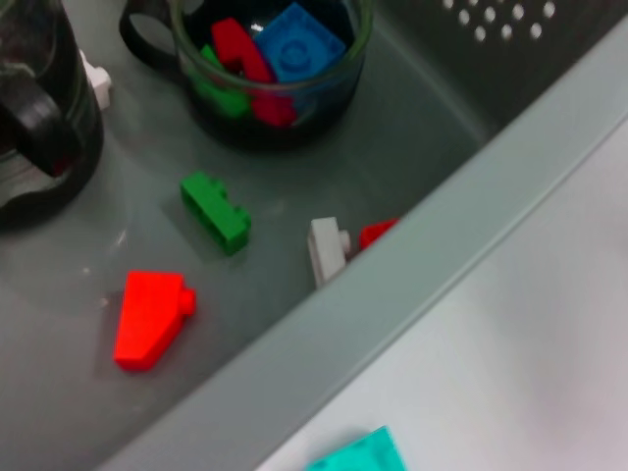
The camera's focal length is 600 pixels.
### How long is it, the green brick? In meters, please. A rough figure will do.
0.03 metres.

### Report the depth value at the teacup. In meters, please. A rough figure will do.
0.23 metres.

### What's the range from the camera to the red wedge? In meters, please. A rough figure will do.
0.19 metres.

